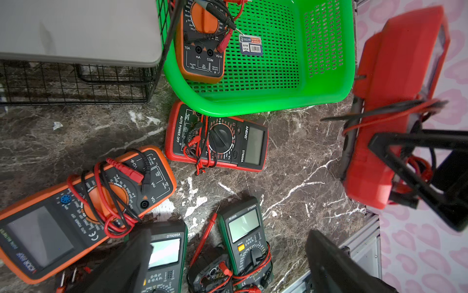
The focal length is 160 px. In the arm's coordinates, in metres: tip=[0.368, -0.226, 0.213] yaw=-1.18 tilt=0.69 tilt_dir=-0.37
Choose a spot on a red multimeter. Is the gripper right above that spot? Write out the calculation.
Red multimeter: pixel (238, 138)
Spot straight below the gripper: (173, 185)
Offset right in the picture ≈ 0.109 m
Offset up in the picture ≈ 0.064 m
Picture right, in the arm's axes = (cos(yaw), sin(yaw)) = (cos(-1.18), sin(-1.18)) = (0.381, -0.925)
Picture up, in the arm's axes = (-sin(yaw), cos(yaw)) = (0.925, 0.381)
Move = offset right * picture right + offset up * picture up = 0.109 * (0.381, -0.925) + 0.064 * (0.925, 0.381) = (0.101, -0.076) m
Goal = tip + move = (0.368, -0.226) + (0.101, -0.076) = (0.469, -0.302) m
Length of the move = sqrt(0.101^2 + (-0.076)^2) = 0.126 m
Lined up (within 0.02 m)? 0.126 >= 0.02, so no
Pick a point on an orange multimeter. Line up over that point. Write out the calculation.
Orange multimeter: pixel (51, 230)
Spot straight below the gripper: (173, 185)
Offset right in the picture ≈ -0.125 m
Offset up in the picture ≈ -0.032 m
Picture right, in the arm's axes = (cos(yaw), sin(yaw)) = (cos(-1.18), sin(-1.18)) = (0.381, -0.925)
Picture up, in the arm's axes = (-sin(yaw), cos(yaw)) = (0.925, 0.381)
Move = offset right * picture right + offset up * picture up = -0.125 * (0.381, -0.925) + (-0.032) * (0.925, 0.381) = (-0.077, 0.103) m
Goal = tip + move = (0.368, -0.226) + (-0.077, 0.103) = (0.291, -0.123) m
Length of the move = sqrt((-0.077)^2 + 0.103^2) = 0.129 m
Already lined up (within 0.02 m)? 0.129 >= 0.02, so no
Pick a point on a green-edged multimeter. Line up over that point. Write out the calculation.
Green-edged multimeter: pixel (239, 218)
Spot straight below the gripper: (173, 185)
Offset right in the picture ≈ 0.119 m
Offset up in the picture ≈ -0.071 m
Picture right, in the arm's axes = (cos(yaw), sin(yaw)) = (cos(-1.18), sin(-1.18)) = (0.381, -0.925)
Picture up, in the arm's axes = (-sin(yaw), cos(yaw)) = (0.925, 0.381)
Move = offset right * picture right + offset up * picture up = 0.119 * (0.381, -0.925) + (-0.071) * (0.925, 0.381) = (-0.020, -0.137) m
Goal = tip + move = (0.368, -0.226) + (-0.020, -0.137) = (0.348, -0.363) m
Length of the move = sqrt((-0.020)^2 + (-0.137)^2) = 0.138 m
Already lined up (within 0.02 m)? 0.138 >= 0.02, so no
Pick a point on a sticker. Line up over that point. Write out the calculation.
Sticker: pixel (251, 46)
Spot straight below the gripper: (173, 185)
Offset right in the picture ≈ 0.151 m
Offset up in the picture ≈ 0.238 m
Picture right, in the arm's axes = (cos(yaw), sin(yaw)) = (cos(-1.18), sin(-1.18)) = (0.381, -0.925)
Picture up, in the arm's axes = (-sin(yaw), cos(yaw)) = (0.925, 0.381)
Move = offset right * picture right + offset up * picture up = 0.151 * (0.381, -0.925) + 0.238 * (0.925, 0.381) = (0.278, -0.049) m
Goal = tip + move = (0.368, -0.226) + (0.278, -0.049) = (0.646, -0.275) m
Length of the move = sqrt(0.278^2 + (-0.049)^2) = 0.282 m
Already lined up (within 0.02 m)? 0.282 >= 0.02, so no
